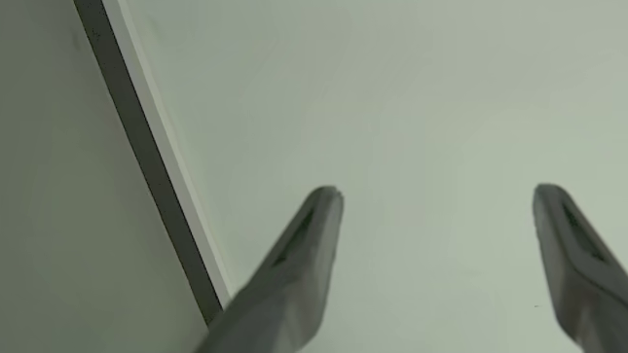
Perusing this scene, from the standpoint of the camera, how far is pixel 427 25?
594 mm

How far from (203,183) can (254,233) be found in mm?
114

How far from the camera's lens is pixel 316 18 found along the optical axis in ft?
2.069

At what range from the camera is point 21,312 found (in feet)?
2.018

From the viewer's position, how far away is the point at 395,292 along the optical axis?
805 millimetres

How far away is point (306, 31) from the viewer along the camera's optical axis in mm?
642

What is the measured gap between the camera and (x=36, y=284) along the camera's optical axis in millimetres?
635

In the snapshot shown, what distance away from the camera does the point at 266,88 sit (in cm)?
69.5

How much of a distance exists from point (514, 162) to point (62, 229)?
60.2cm

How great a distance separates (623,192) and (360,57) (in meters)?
0.428

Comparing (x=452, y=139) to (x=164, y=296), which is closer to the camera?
(x=452, y=139)

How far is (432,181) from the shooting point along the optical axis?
693mm

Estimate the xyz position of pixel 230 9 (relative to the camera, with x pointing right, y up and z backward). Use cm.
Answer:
(-10.7, 22.1, -65.7)

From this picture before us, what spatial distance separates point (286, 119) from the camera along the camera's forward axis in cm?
71.0

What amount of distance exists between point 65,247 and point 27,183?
97mm

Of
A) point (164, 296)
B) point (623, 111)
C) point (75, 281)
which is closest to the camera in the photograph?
point (623, 111)

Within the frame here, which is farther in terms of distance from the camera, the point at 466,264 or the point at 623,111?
the point at 466,264

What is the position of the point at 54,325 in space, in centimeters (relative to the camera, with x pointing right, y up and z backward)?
(-30.8, -18.0, -65.3)

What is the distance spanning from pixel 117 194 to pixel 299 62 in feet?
1.096

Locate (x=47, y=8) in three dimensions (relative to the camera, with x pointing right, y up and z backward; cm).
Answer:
(-33.1, 21.4, -67.1)

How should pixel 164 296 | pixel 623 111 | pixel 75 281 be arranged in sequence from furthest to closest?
1. pixel 164 296
2. pixel 75 281
3. pixel 623 111

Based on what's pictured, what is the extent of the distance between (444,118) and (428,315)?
0.366m
